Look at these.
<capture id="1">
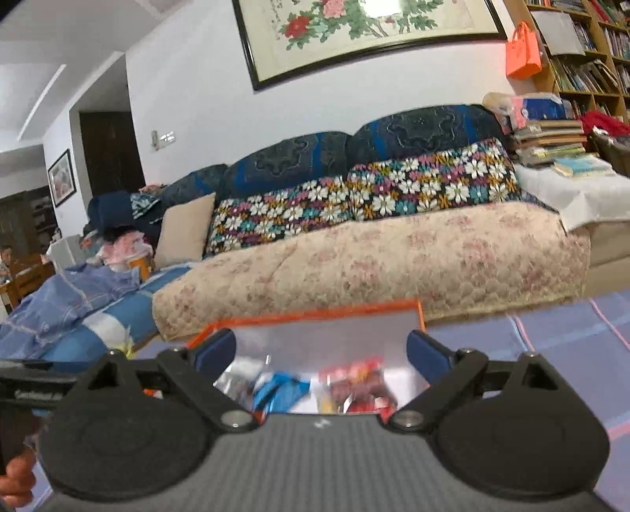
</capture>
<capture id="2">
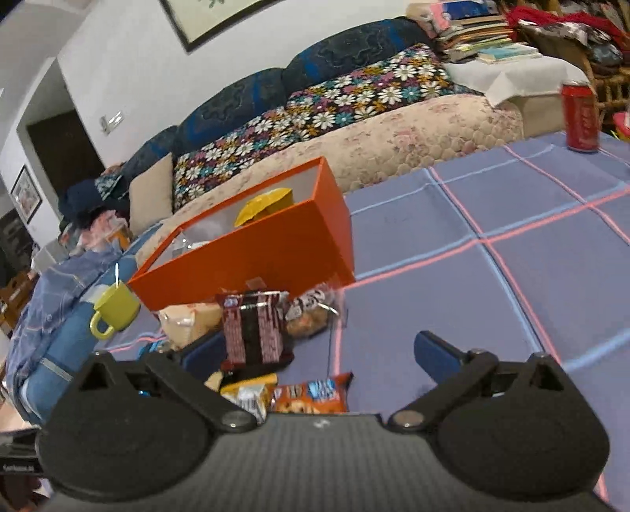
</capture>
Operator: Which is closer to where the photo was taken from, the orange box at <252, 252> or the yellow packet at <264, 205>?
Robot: The orange box, by the look of it.
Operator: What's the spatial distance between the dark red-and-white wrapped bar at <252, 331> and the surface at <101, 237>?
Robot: Straight line: 1.61 m.
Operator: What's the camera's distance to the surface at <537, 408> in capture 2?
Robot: It's about 0.05 m away.
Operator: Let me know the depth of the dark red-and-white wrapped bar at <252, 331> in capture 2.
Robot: It's about 0.24 m away.
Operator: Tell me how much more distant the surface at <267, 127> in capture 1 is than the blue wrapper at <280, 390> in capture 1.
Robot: About 1.31 m further away.
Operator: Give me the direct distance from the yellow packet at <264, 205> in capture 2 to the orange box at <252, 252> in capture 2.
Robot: Somewhere around 0.09 m.
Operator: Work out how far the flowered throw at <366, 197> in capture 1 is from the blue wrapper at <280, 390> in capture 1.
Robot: About 1.02 m.
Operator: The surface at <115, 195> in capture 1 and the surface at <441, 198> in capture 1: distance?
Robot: roughly 1.84 m
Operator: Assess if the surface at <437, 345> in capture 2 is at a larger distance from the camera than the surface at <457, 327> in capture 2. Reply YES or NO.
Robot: NO
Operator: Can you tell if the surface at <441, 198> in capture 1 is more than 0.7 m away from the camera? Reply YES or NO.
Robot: YES
